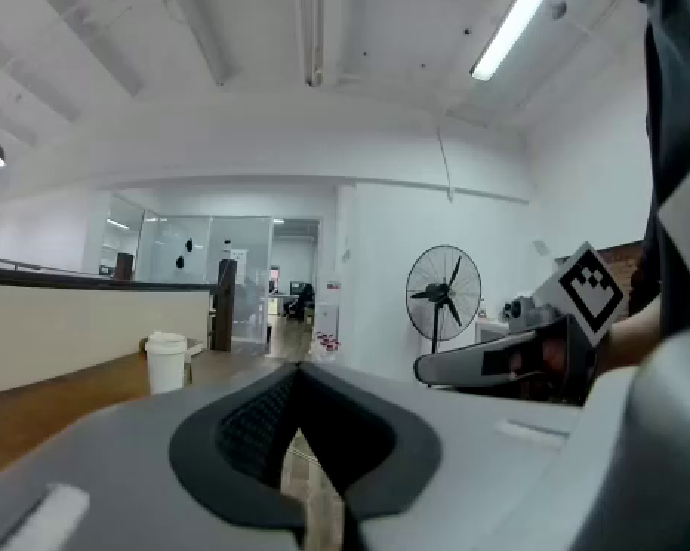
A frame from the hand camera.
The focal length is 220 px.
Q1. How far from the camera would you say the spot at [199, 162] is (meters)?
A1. 1.898 m from the camera.

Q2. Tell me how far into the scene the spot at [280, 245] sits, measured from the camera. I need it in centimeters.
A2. Close to 504.4 cm.

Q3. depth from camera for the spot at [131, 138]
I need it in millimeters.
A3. Around 1747 mm.

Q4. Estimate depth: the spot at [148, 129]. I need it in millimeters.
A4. Somewhere near 1796 mm.

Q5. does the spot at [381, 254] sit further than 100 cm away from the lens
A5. Yes

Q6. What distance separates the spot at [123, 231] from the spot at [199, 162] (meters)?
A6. Looks like 2.580 m.

